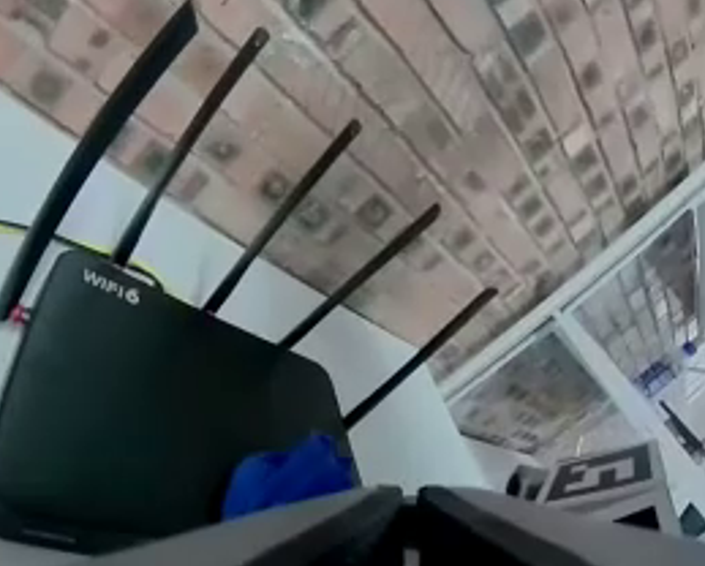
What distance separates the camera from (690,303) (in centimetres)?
109.0

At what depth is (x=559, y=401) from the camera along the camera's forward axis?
1.212 m

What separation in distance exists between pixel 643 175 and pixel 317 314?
0.689 metres

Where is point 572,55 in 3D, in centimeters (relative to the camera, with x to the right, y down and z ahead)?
(29.6, -31.8, 47.0)

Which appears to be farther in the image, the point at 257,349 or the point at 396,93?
the point at 396,93

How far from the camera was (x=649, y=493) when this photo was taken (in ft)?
0.422

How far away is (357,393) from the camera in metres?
0.505

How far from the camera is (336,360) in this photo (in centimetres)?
52.0

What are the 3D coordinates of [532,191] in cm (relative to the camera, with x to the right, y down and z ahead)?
(28.6, -14.8, 61.0)

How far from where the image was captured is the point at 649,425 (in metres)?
0.562

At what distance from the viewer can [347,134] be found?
0.278m

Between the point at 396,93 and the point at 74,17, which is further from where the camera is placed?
the point at 396,93

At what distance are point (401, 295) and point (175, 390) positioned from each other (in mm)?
476

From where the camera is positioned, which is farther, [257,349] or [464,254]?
[464,254]

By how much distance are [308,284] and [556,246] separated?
464 mm

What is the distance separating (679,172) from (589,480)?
2.696 ft

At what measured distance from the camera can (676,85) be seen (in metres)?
0.536
